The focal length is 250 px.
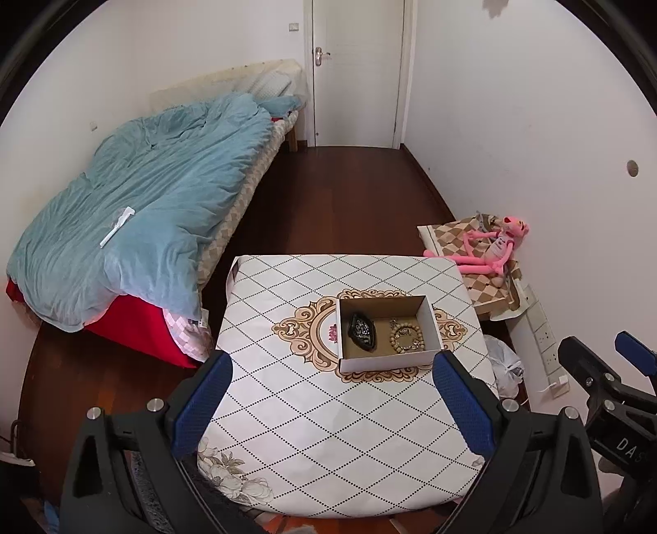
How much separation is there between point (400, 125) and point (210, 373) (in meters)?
2.649

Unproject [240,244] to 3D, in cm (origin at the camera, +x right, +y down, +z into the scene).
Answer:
(-50.2, -19.6, 133.2)

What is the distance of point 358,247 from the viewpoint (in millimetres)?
1328

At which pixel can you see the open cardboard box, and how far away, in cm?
[388, 364], 41.7 cm

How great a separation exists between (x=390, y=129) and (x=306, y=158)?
0.905 m

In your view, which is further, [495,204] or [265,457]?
[495,204]

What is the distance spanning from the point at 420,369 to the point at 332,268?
31.2 cm

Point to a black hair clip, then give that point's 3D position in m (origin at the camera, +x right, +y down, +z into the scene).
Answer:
(361, 332), at (0.061, 0.103, 0.483)

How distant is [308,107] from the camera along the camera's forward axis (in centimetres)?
195.7

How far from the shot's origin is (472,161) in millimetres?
1082

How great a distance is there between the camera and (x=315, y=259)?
0.629 meters

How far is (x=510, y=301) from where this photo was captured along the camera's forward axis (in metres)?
0.823

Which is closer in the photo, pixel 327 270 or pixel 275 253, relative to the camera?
pixel 327 270

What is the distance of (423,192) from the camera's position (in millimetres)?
1736

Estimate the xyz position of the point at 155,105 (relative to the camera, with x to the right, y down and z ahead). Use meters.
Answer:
(-1.732, -1.719, 1.575)

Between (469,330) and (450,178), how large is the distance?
125.9cm

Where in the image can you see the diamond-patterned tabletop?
[288,411]

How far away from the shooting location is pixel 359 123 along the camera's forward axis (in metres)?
2.100

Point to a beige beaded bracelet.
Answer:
[407,339]

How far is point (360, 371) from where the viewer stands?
44.1 centimetres

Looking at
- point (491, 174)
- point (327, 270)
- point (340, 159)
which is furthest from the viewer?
point (340, 159)
